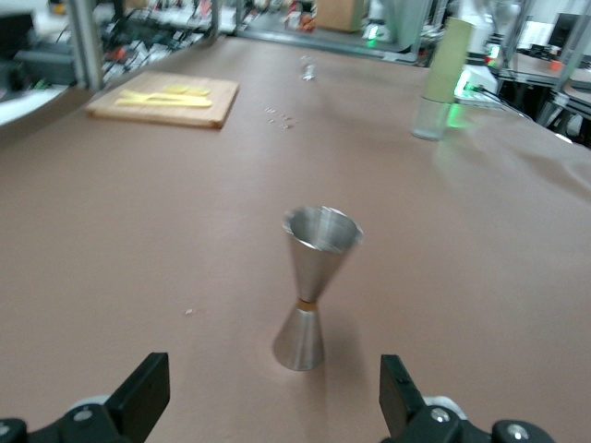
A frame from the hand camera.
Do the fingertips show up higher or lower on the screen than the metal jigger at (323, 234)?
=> lower
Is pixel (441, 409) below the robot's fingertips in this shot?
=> yes
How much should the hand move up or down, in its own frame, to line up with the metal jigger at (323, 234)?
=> up by 4.9 centimetres
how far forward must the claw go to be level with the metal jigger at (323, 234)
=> ~8.1 centimetres
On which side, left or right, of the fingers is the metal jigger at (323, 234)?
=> right
